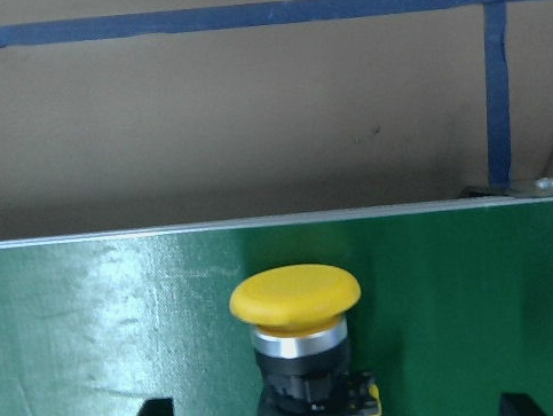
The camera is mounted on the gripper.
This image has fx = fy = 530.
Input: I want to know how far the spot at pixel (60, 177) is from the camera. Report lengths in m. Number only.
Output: 0.260
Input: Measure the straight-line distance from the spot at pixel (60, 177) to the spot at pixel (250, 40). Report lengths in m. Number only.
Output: 0.112
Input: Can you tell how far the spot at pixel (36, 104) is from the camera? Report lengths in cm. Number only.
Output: 25.9
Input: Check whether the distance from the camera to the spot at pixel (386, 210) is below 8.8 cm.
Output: No
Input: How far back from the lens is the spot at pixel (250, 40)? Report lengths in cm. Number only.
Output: 24.8
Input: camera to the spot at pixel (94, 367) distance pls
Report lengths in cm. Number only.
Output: 19.3
